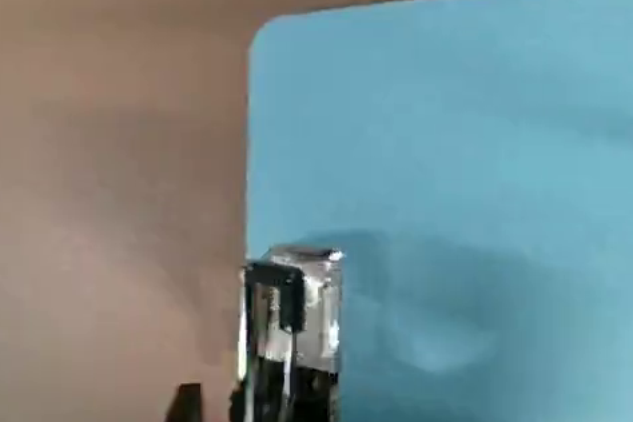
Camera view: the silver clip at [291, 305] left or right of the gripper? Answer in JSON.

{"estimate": "right"}

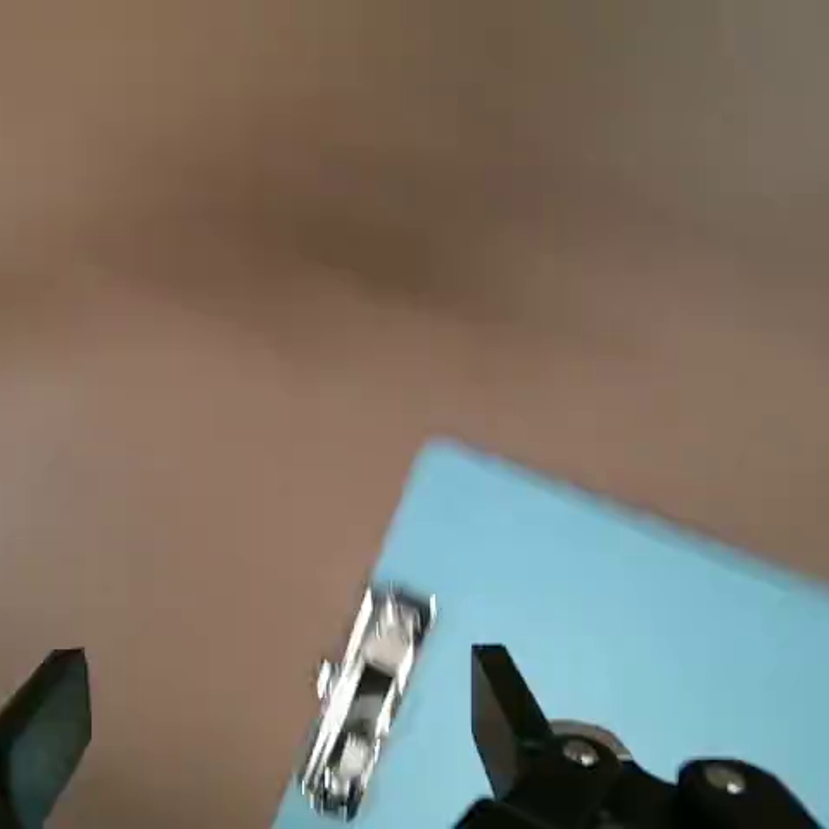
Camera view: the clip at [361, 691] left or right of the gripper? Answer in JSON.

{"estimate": "right"}

